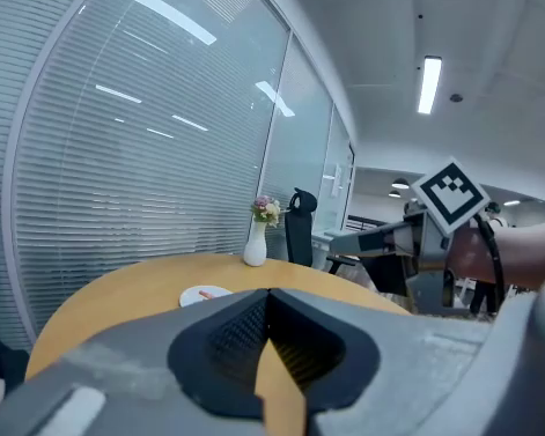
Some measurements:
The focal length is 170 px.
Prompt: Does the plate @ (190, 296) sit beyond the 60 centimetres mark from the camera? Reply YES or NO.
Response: NO

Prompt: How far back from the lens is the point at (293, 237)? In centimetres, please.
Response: 110.1 centimetres

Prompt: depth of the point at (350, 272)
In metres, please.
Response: 2.886 metres

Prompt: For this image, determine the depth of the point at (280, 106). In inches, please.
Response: 40.5 inches

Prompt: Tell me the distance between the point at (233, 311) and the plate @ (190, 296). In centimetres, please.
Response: 42.6 centimetres

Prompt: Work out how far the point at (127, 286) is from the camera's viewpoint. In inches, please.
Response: 14.7 inches

